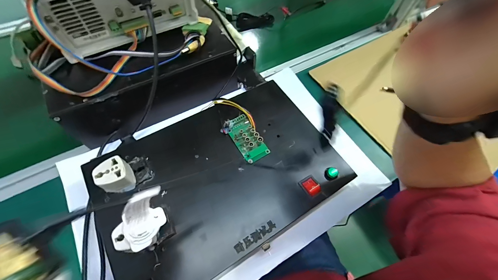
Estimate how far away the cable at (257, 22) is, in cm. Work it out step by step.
Edges: (235, 23), (274, 16)
Real size ≈ 10.8 cm
Size in pixels = √((274 - 235)² + (23 - 16)²) = 40 px
Focal length ≈ 220 px
Distance from the camera = focal length · real size / size in pixels = 220 · 10.8 / 40 = 59.4 cm
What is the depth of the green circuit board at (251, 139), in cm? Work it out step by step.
Edges: (233, 118), (260, 158)
Real size ≈ 7.7 cm
Size in pixels = √((260 - 233)² + (158 - 118)²) = 48 px
Distance from the camera = focal length · real size / size in pixels = 220 · 7.7 / 48 = 35.3 cm
